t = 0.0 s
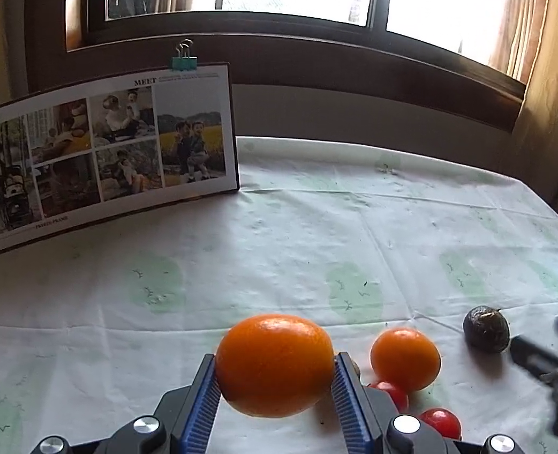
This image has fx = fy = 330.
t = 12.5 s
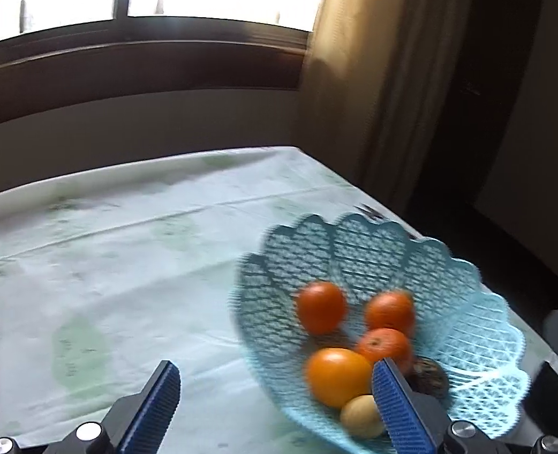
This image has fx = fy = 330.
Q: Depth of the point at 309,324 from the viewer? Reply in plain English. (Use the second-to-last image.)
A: Approximately 11.0cm.
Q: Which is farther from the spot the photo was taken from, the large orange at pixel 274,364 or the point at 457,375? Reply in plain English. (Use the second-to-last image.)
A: The farther one is the point at 457,375.
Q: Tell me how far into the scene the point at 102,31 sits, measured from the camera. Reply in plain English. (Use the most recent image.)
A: The depth is 56.4cm.
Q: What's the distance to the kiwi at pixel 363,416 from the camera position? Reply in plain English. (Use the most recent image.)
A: It's 14.3cm away.
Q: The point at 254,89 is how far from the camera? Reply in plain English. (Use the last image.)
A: Looks like 76.3cm.
